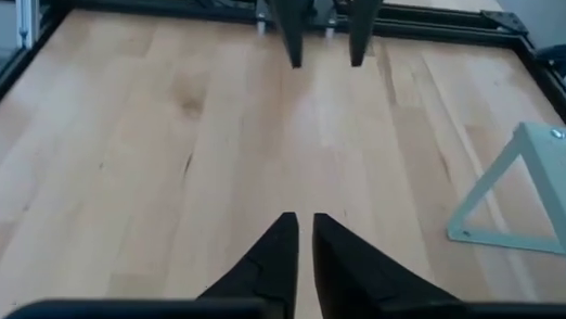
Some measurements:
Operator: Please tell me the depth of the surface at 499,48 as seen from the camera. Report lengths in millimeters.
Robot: Roughly 585 millimeters.
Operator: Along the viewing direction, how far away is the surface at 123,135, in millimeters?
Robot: Roughly 387 millimeters.
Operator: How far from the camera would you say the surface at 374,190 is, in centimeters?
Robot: Roughly 37.4 centimeters.
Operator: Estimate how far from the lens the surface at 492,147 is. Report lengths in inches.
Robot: Roughly 17.1 inches.
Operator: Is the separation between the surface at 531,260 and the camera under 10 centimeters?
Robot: No.
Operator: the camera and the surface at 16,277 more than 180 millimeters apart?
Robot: Yes.
